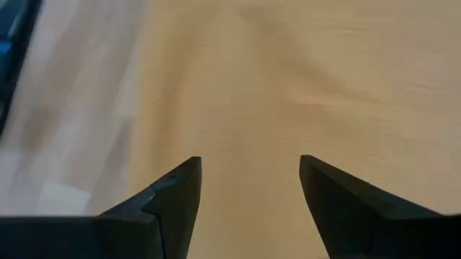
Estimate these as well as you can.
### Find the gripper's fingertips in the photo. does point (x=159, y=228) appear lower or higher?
In the photo, point (x=159, y=228) appears lower than the gripper's fingertips.

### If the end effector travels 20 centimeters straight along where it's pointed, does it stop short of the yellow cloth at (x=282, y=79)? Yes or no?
no

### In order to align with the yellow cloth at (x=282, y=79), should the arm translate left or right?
From what I can see, right.

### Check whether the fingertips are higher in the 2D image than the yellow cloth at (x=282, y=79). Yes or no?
No.

